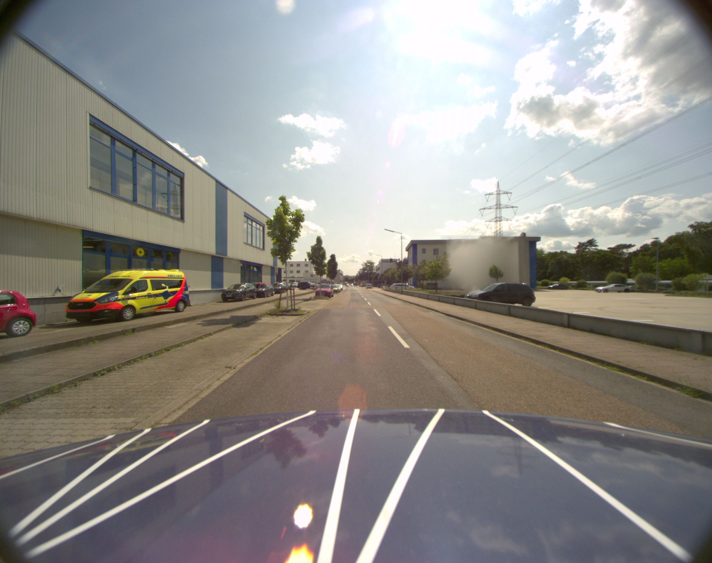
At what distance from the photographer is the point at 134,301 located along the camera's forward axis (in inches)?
441

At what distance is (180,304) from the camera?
1407 centimetres

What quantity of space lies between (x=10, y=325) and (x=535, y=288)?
76.2 meters

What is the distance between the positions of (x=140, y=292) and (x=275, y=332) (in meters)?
8.19

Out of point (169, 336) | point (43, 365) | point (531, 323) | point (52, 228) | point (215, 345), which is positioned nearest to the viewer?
point (43, 365)

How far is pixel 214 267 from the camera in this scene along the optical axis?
21.9m

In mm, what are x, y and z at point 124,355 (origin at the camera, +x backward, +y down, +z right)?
(-5611, 1595, -5240)

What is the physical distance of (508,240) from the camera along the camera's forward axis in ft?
207

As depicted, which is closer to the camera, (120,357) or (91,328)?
(120,357)

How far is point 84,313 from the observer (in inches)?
391

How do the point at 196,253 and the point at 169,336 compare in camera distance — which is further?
the point at 196,253

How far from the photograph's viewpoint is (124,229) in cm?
1305

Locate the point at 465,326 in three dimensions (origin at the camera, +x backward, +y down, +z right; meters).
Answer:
(-9.97, 1.66, 4.30)

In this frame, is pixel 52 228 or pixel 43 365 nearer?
pixel 43 365

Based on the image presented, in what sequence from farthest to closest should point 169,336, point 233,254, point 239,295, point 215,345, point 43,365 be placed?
point 233,254 → point 239,295 → point 169,336 → point 215,345 → point 43,365

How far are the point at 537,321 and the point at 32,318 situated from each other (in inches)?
674

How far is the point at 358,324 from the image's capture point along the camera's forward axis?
10095 millimetres

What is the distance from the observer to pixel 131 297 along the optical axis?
1110 centimetres

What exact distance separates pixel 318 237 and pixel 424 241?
44.3 meters

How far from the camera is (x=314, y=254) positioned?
2600 centimetres

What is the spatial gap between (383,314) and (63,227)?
14333mm

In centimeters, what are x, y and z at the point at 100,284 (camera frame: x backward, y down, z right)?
(-1134, 2, -1167)

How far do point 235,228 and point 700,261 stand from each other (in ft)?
266
